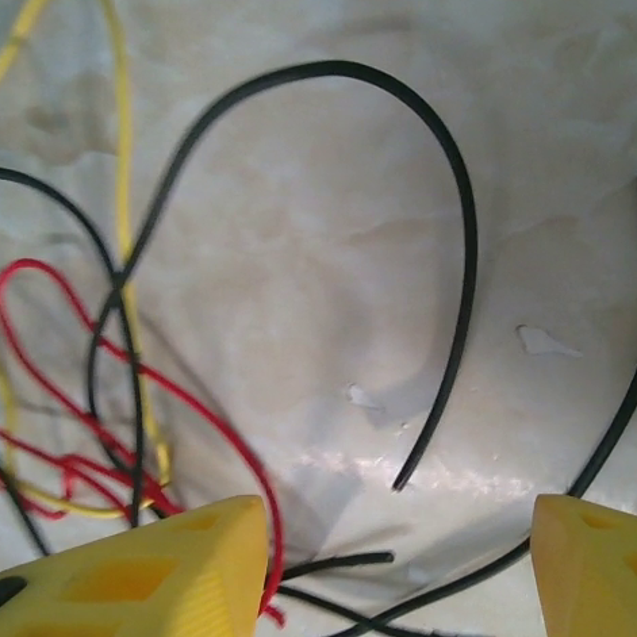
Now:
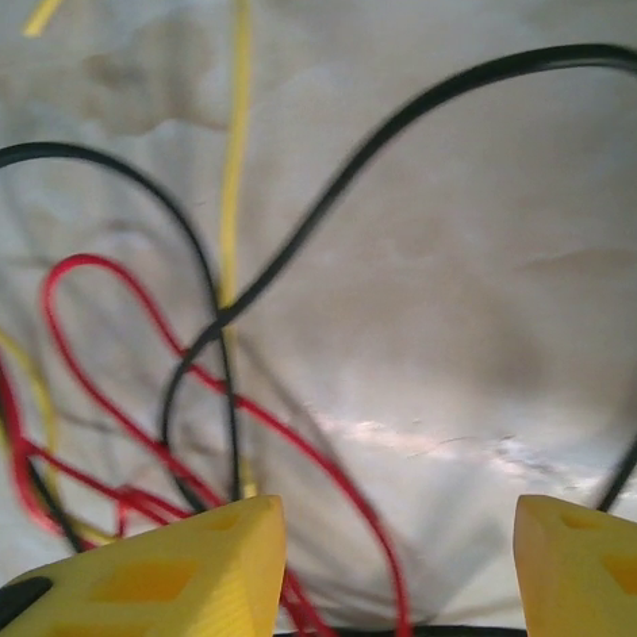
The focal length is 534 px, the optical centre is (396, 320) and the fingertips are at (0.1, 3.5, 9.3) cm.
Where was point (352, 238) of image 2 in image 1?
[221, 231]
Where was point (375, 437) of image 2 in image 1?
[253, 395]
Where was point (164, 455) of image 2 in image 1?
[93, 425]
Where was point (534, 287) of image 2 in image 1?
[357, 255]
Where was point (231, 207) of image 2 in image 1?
[125, 211]
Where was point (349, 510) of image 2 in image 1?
[239, 462]
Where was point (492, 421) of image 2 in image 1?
[339, 371]
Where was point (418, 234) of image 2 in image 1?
[269, 222]
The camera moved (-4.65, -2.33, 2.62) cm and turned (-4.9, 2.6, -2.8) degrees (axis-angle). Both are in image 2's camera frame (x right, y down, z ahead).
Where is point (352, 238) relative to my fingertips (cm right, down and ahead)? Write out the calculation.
In image 1: (221, 231)
Lens distortion: small
With the camera's turn undone = (221, 231) rotated by (4.9, -2.6, 2.8) degrees = (196, 172)
Shift in x = 196 − 352 = -156 px
Pixels from centre = 196 − 396 = -200 px
Depth = (focal length × move right − pixels from centre × move ahead) ÷ shift = (534 × (-4.65) − (-200) × 2.62) ÷ (-156) = (-2483.1 − (-524)) ÷ (-156) = -1959.1 ÷ (-156) = 12.6 cm
Right of the camera = (x − centre x) × depth ÷ focal length = (352 − 396) × 12.6 ÷ 534 = -1.0 cm
Down from the camera = (y − centre y) × depth ÷ focal length = (238 − 320) × 12.6 ÷ 534 = -1.9 cm
Offset = (right, down, depth) − fingertips = (-1.0, -1.9, 12.6) − (0.1, 3.5, 9.3) = (-1.1, -5.4, 3.3) cm
Between the fingers? no
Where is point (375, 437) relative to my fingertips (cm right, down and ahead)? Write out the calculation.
In image 1: (253, 395)
Lens distortion: small
With the camera's turn undone = (253, 395) rotated by (4.9, -2.6, 2.8) degrees = (226, 342)
Shift in x = 226 − 375 = -149 px
Pixels from centre = 226 − 396 = -170 px
Depth = (focal length × move right − pixels from centre × move ahead) ÷ shift = (534 × (-4.65) − (-170) × 2.62) ÷ (-149) = (-2483.1 − (-445.4)) ÷ (-149) = -2037.7 ÷ (-149) = 13.7 cm
Right of the camera = (x − centre x) × depth ÷ focal length = (375 − 396) × 13.7 ÷ 534 = -0.5 cm
Down from the camera = (y − centre y) × depth ÷ focal length = (437 − 320) × 13.7 ÷ 534 = 3.0 cm
Offset = (right, down, depth) − fingertips = (-0.5, 3.0, 13.7) − (0.1, 3.5, 9.3) = (-0.6, -0.5, 4.4) cm
Between the fingers? no
